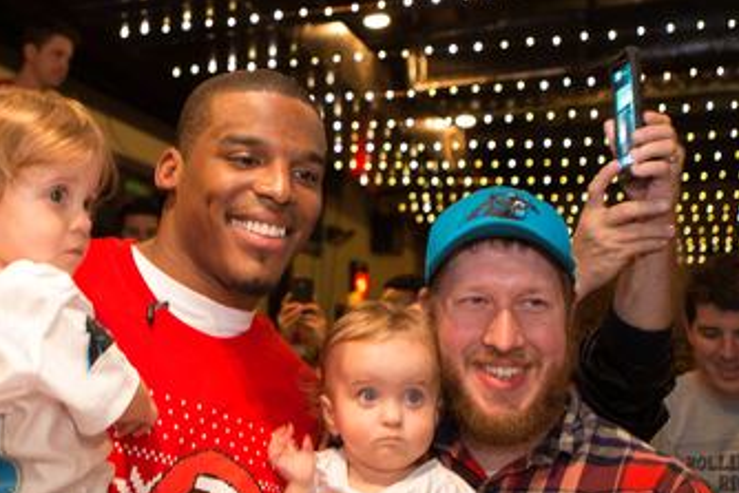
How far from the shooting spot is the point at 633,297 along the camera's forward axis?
213 cm

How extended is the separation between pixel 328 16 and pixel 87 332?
3224mm

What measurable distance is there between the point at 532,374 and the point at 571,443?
133 millimetres

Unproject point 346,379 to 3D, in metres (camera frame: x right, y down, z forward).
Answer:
(-0.04, 0.25, 2.01)

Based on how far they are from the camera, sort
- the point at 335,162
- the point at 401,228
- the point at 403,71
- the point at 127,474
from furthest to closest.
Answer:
the point at 401,228 > the point at 335,162 > the point at 403,71 > the point at 127,474

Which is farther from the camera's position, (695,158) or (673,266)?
(695,158)

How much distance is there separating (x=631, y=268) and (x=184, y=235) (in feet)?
2.87

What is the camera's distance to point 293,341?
4.65 metres

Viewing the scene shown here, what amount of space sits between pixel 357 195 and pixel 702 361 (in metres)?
6.90

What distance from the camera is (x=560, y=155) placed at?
4043 mm

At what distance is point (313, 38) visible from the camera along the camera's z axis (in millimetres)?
4756

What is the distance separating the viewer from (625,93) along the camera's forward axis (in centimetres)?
205

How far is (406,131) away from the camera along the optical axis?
471 cm

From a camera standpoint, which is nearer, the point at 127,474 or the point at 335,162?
the point at 127,474

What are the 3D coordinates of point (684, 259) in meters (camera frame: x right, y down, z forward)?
(1.22, 0.05, 4.31)

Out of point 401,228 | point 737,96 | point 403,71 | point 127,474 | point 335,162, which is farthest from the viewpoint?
point 401,228

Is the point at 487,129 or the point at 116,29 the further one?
the point at 116,29

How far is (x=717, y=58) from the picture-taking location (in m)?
3.74

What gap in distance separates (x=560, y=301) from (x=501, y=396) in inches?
8.7

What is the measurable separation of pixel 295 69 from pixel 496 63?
1159 mm

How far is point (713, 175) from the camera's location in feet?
12.7

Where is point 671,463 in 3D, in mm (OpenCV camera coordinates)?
(495, 356, 1844)

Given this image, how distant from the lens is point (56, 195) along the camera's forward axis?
5.57 feet
